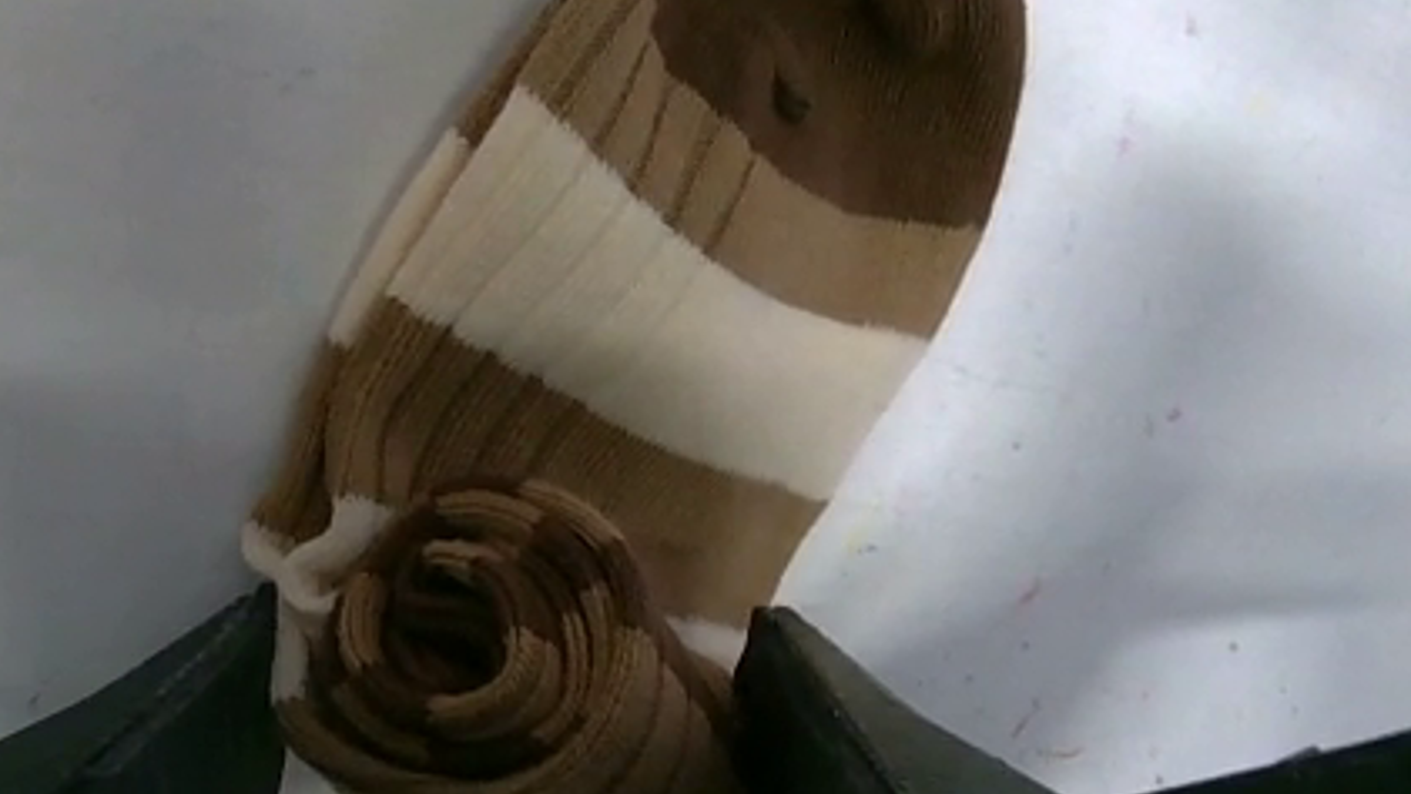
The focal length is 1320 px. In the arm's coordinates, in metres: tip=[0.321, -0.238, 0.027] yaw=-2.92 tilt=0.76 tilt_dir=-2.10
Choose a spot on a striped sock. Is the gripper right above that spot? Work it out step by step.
Striped sock: pixel (645, 299)
Going straight down, the gripper lands at: (516, 630)
Error right in the image ~ 0.020 m
Error up in the image ~ 0.035 m
Image right, in the arm's axes = (cos(yaw), sin(yaw)) = (cos(-2.92), sin(-2.92)) = (-0.976, -0.220)
Image up, in the arm's axes = (-sin(yaw), cos(yaw)) = (0.220, -0.976)
Move = error right * image right + error up * image up = 0.020 * (-0.976, -0.220) + 0.035 * (0.220, -0.976) = (-0.012, -0.039) m
Goal = tip + move = (0.321, -0.238) + (-0.012, -0.039) = (0.309, -0.277) m
Length of the move = sqrt((-0.012)**2 + (-0.039)**2) = 0.041 m
Lined up (within 0.02 m)? 0.041 >= 0.02, so no
